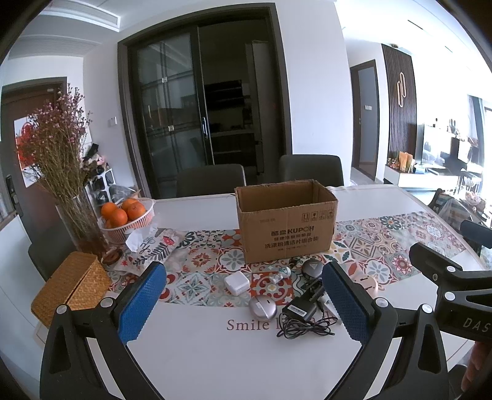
If the image centre were the origin and the x-axis pointed right, would the woven tissue box at [93, 282]'s x value be negative or positive?
=> negative
Suppose the woven tissue box at [93, 282] gets flicked horizontally so it leaves the picture as soon as possible. Does it go left or right?
=> left
